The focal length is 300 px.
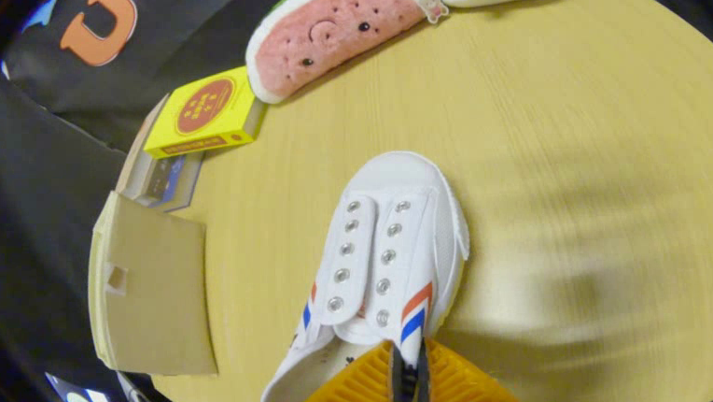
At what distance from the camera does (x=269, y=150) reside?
0.403 m

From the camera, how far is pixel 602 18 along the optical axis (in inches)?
7.67

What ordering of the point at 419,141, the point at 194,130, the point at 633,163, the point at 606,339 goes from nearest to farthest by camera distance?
the point at 606,339
the point at 633,163
the point at 419,141
the point at 194,130

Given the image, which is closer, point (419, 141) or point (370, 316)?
point (370, 316)

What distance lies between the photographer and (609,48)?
18.1cm

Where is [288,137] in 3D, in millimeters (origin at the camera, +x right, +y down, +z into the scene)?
(-92, -95, 386)

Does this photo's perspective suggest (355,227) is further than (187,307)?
No

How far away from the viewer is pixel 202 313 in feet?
1.156

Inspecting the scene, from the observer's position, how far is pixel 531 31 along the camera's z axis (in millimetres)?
242

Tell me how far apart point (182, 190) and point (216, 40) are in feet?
1.269

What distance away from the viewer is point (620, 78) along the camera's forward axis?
0.167m

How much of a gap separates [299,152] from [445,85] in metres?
0.191

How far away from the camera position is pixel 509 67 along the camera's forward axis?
0.240 m

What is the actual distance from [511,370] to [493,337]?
0.097ft

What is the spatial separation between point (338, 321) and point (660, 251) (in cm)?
20.0

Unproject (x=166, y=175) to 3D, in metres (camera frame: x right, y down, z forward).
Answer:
(-0.396, -0.061, 0.523)

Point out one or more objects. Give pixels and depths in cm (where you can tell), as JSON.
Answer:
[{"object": "cardboard storage box", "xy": [153, 294]}, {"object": "wooden table", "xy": [607, 145], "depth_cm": 15.9}, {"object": "white canvas shoe", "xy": [383, 257], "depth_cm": 15.9}]

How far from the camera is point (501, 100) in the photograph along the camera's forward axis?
9.06 inches
